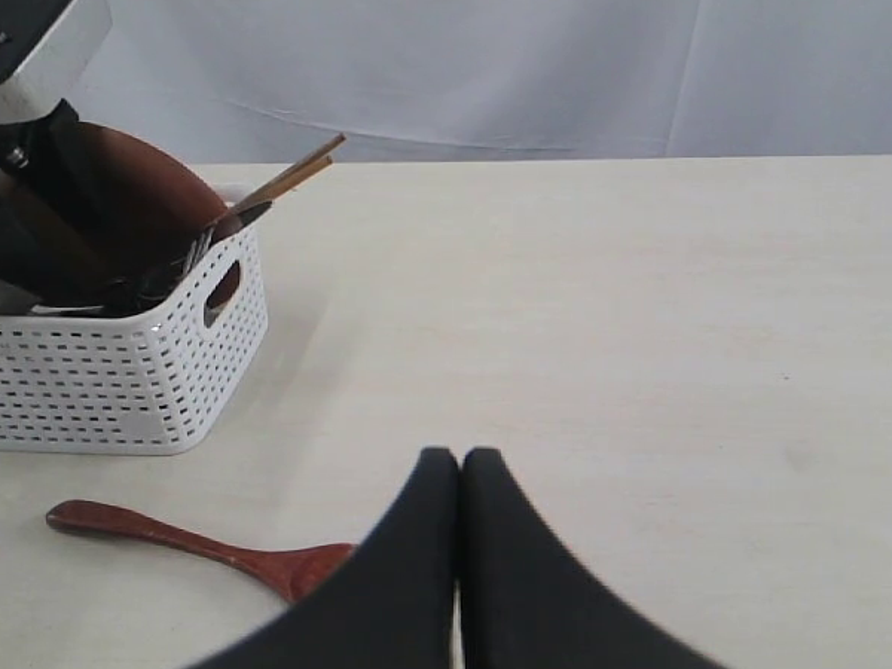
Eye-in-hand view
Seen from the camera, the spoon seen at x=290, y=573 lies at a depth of 31.6 centimetres.
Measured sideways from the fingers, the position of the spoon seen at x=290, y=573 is 6.4 centimetres left.
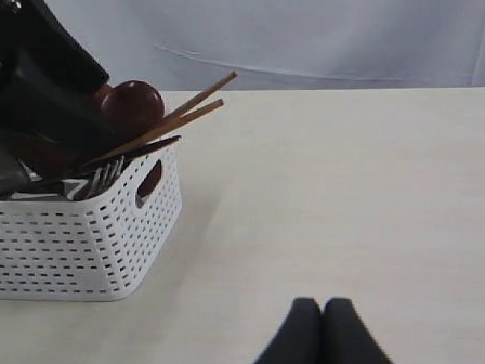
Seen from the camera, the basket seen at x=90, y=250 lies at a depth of 35.6 centimetres.
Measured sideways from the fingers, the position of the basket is 14.3 centimetres left.
